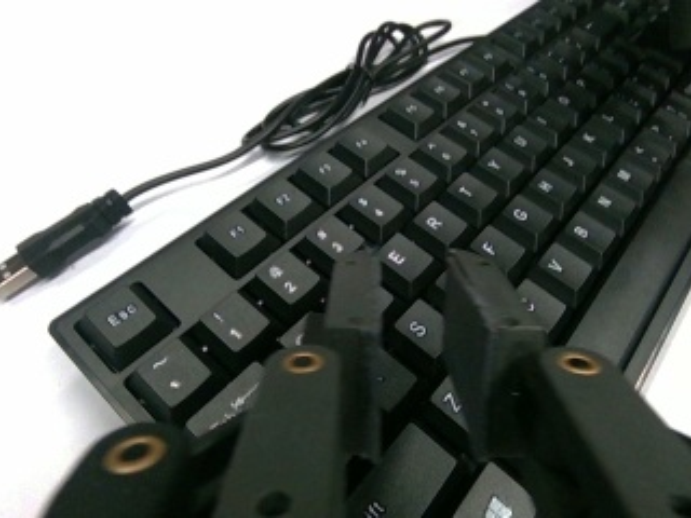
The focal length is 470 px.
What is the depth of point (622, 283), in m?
0.14
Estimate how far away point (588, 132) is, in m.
0.18
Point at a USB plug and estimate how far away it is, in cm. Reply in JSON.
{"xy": [61, 242], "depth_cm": 14.5}
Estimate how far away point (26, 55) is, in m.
0.22
